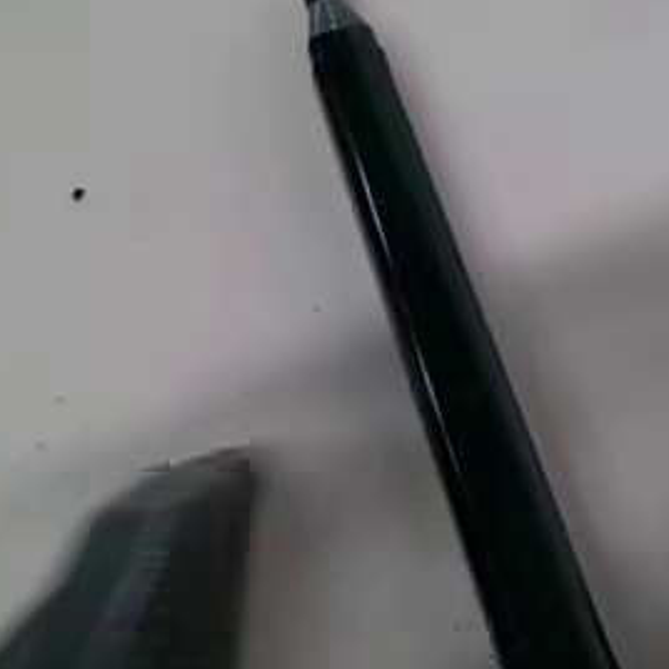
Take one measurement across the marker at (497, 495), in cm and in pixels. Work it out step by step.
True size ≈ 1.0 cm
Edge pixels: (452, 512), (546, 477)
Apparent size = √((546 - 452)² + (512 - 477)²) = 100 px
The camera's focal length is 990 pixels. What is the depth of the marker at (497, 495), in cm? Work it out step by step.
Distance from the camera = focal length × true size / apparent size = 990 × 1.0 / 100 = 9.9 cm
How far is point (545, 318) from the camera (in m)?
0.114
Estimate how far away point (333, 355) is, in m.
0.112
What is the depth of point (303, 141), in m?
0.122
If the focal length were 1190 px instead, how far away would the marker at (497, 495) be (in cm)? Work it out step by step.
Distance from the camera = focal length × true size / apparent size = 1190 × 1.0 / 100 = 11.9 cm
